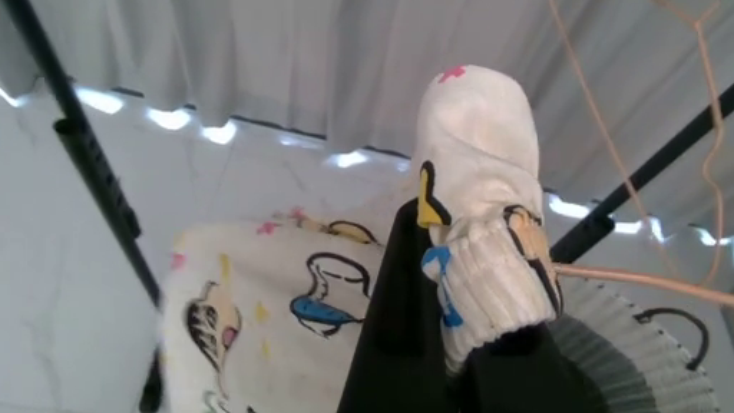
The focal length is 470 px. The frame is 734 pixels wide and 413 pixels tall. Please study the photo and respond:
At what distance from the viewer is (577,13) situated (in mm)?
991

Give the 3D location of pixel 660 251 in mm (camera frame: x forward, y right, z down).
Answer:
(1571, 1040, 159)

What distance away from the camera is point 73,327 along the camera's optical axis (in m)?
1.128

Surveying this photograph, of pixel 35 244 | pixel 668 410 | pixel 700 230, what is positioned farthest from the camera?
pixel 700 230

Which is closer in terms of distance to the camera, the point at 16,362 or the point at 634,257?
the point at 16,362

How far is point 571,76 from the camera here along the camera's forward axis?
1.139m

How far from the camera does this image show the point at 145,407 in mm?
1046

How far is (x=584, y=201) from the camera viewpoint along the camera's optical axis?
1.566 metres

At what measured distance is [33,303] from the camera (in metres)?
1.143

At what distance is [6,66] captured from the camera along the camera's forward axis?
1.393 metres

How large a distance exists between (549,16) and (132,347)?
1232 mm

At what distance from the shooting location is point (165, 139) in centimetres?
145.4

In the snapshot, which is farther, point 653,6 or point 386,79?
point 386,79

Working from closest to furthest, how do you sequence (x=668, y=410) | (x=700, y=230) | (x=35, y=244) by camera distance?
(x=668, y=410)
(x=35, y=244)
(x=700, y=230)

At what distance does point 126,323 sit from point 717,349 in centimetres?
176.6

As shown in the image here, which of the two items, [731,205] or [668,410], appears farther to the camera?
[731,205]

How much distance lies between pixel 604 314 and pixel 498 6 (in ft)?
2.355

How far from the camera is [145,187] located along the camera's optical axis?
135.8 cm

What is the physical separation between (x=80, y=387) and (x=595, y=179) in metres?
1.522

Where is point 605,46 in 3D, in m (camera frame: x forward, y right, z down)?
(1.052, 0.555, -0.372)

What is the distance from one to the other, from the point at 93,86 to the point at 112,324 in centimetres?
76.2

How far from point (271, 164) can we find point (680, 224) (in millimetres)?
1387

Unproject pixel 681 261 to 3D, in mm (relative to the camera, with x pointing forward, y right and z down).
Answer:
(1580, 1129, 197)
